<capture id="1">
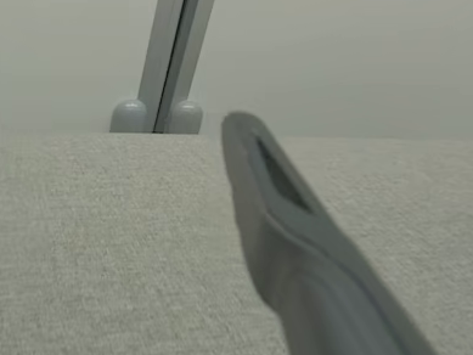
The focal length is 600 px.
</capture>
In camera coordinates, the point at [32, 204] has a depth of 0.28 meters.
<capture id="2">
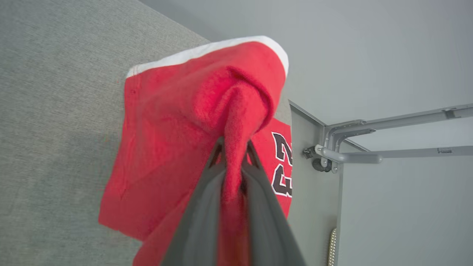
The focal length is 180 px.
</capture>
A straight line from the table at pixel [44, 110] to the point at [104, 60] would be 0.07 meters long.
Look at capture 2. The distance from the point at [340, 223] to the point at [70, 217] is 0.90 meters.
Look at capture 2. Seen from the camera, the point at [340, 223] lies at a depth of 0.74 meters.
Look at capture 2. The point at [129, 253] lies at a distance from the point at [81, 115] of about 0.14 meters.
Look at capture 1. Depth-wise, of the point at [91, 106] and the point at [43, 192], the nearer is the point at [43, 192].
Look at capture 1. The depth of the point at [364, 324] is 0.07 meters.
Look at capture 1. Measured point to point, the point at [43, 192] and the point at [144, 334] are 0.10 meters apart.
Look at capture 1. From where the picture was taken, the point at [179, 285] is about 0.25 meters away.
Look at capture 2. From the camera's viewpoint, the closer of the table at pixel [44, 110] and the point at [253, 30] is the table at pixel [44, 110].
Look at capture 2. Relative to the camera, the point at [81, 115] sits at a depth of 0.16 meters.
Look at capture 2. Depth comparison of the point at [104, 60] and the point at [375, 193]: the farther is the point at [375, 193].
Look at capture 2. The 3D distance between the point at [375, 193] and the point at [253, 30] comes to 0.80 meters.
